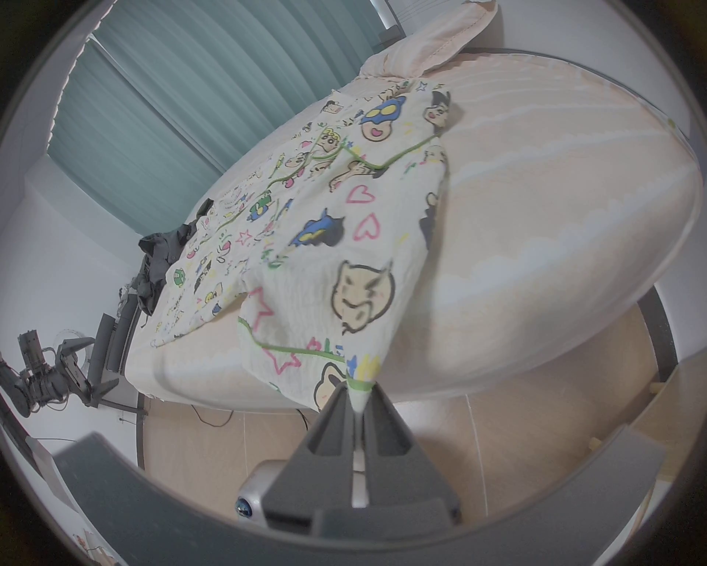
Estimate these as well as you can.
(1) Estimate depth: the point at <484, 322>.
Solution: 8.1 cm
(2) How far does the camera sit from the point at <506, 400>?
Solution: 31.3 cm
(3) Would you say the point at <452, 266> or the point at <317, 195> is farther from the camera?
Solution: the point at <317, 195>
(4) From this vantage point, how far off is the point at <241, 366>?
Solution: 13.8 cm
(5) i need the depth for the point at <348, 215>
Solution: 13.5 cm
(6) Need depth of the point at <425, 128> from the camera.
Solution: 14.1 cm
